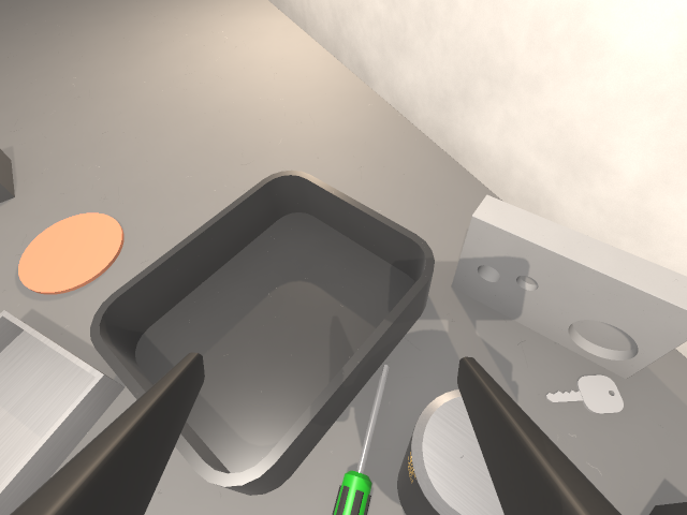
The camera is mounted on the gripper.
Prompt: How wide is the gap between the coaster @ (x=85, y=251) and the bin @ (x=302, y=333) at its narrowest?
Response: 85 mm

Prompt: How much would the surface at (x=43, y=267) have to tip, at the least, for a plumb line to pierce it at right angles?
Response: 0°

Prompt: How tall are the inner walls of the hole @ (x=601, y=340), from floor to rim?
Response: 9 mm

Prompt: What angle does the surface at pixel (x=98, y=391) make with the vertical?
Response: 1°

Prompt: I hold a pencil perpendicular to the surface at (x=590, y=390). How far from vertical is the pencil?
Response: 0°

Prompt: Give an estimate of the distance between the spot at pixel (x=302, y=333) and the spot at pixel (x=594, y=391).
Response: 227 mm

